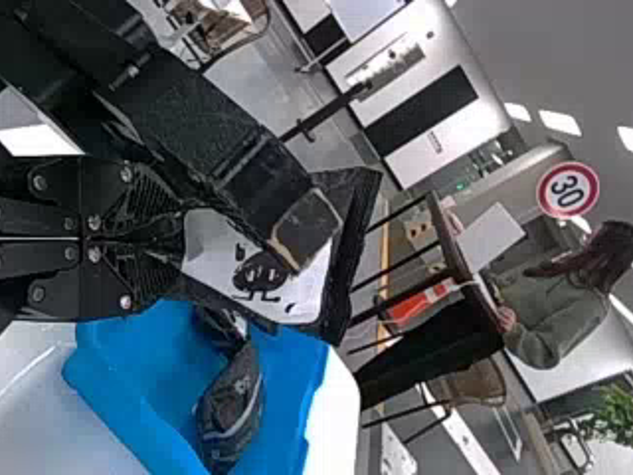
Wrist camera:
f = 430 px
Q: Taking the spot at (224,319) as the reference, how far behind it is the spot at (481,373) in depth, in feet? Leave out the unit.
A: 6.4
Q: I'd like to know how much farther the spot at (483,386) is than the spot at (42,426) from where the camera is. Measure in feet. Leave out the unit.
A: 6.8
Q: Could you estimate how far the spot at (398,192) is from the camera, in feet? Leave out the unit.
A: 23.6
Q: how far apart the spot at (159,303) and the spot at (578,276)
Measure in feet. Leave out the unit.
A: 6.0
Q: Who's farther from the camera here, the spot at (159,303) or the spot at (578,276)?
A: spot at (578,276)
